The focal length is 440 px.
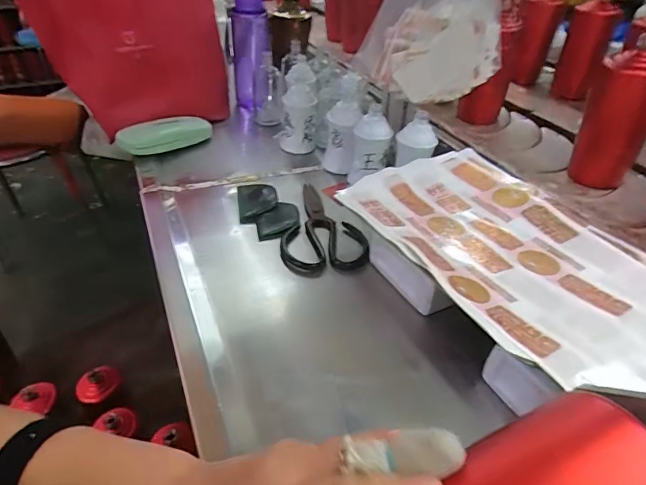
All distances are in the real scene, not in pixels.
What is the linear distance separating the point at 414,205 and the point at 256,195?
22.5cm

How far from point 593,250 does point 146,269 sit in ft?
4.487

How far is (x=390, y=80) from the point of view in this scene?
0.562 metres

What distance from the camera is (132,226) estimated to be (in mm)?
1437

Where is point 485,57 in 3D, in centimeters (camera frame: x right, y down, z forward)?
(21.2, -24.1, 57.7)

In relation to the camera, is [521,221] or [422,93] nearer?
[521,221]

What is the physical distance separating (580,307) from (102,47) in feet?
2.452

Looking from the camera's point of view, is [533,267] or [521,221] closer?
[533,267]

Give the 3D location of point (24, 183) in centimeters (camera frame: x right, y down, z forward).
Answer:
(-125.9, -24.9, 186.0)

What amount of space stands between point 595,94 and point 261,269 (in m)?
0.478

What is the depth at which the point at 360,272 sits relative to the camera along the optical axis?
511 millimetres

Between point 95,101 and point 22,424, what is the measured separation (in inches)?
24.89

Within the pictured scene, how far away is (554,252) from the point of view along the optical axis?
1.534 ft

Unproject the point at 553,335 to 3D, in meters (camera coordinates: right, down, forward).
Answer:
(0.191, 0.077, 0.366)

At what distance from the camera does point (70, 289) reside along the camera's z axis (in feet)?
5.216

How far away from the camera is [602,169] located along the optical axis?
614 mm

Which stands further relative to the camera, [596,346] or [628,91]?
[628,91]

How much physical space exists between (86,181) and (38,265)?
0.347 meters

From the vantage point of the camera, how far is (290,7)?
872 mm

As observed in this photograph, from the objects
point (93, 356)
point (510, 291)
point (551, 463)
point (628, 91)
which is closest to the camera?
point (551, 463)

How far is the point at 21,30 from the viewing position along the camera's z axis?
6.693 ft

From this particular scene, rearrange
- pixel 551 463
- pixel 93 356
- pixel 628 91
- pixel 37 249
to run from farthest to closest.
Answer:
pixel 37 249 → pixel 93 356 → pixel 628 91 → pixel 551 463

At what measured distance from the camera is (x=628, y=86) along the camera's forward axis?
1.814 feet
